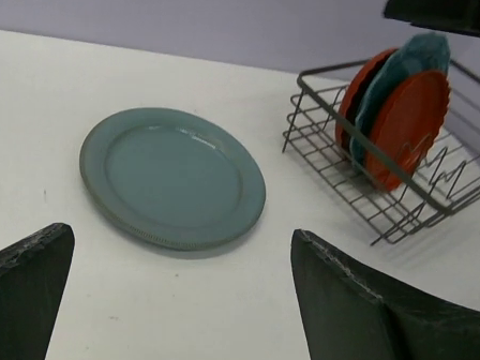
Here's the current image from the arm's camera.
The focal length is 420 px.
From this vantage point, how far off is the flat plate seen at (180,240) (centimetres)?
around 43 cm
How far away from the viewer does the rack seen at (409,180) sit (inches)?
around 18 in
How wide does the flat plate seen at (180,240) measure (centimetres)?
around 22 cm
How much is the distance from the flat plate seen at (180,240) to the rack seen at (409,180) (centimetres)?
around 25 cm
